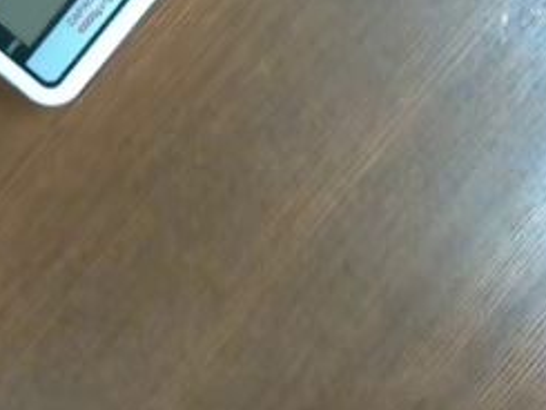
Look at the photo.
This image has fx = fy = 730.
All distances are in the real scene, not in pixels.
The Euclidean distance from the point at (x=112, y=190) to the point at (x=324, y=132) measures 86 mm.
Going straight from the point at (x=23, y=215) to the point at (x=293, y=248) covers 106 mm.
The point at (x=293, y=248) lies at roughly 291 mm from the camera.
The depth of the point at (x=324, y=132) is 294 mm.
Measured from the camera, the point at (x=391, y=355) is 302 mm away.
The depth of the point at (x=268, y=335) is 289 mm.
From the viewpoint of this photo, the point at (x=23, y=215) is 264 mm away.
